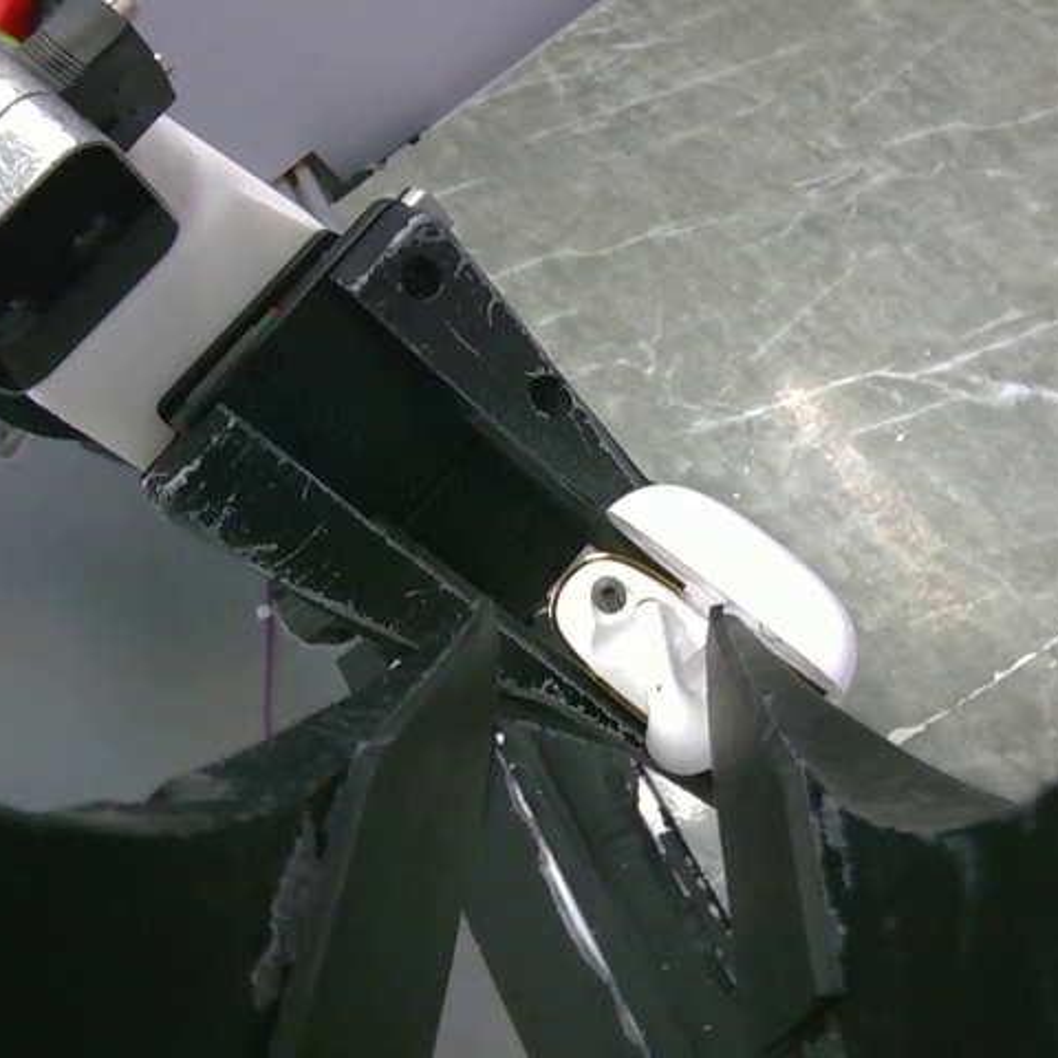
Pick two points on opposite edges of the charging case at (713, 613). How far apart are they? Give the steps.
Physical size ≈ 4.2 cm
Edge pixels: (615, 690), (790, 553)
Apparent size = √((790 − 615)² + (690 − 553)²) = 222 px
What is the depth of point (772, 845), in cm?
8.5
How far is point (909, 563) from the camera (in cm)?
43.3
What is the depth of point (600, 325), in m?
0.52
